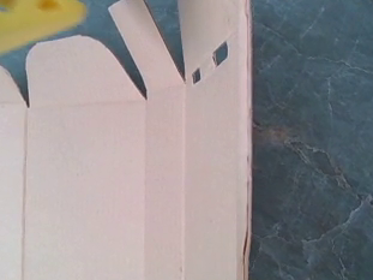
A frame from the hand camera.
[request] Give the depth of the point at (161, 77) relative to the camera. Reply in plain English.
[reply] Approximately 25.1 centimeters.
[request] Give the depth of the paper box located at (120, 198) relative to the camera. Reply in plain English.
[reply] Approximately 27.0 centimeters.
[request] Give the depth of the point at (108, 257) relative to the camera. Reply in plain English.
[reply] Approximately 27.1 centimeters.
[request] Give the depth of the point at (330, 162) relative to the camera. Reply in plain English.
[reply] Approximately 25.4 centimeters.
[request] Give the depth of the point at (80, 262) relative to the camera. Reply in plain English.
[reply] Approximately 28.0 centimeters.
